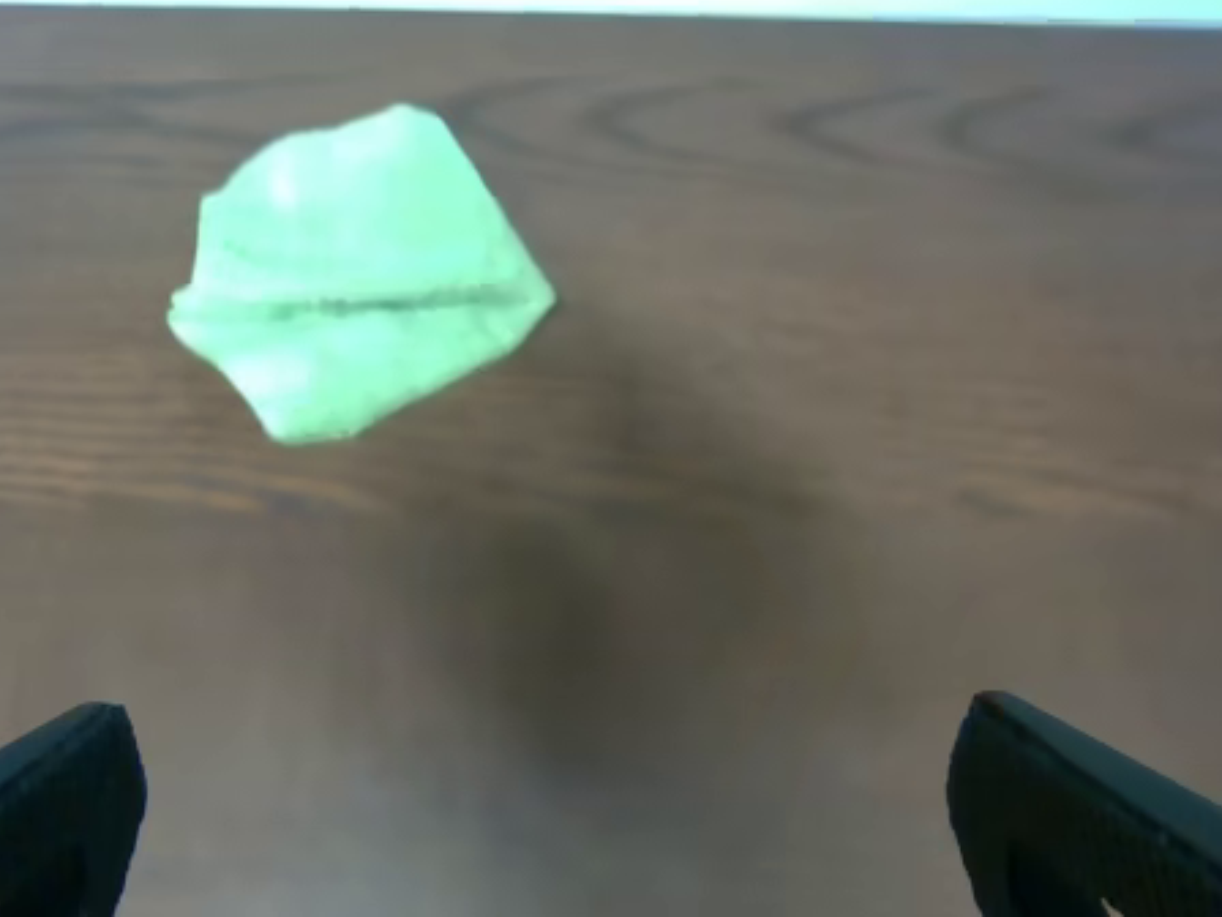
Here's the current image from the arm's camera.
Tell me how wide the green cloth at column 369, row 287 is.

155 mm

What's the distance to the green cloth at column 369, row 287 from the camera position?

403 mm

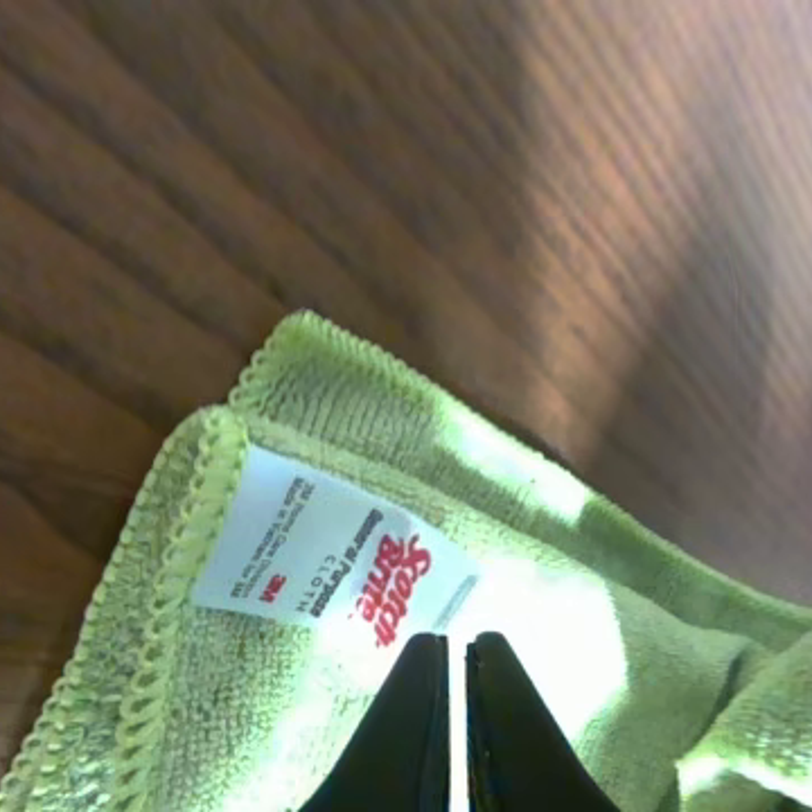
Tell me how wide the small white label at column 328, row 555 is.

22 mm

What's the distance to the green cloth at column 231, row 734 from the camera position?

106 mm

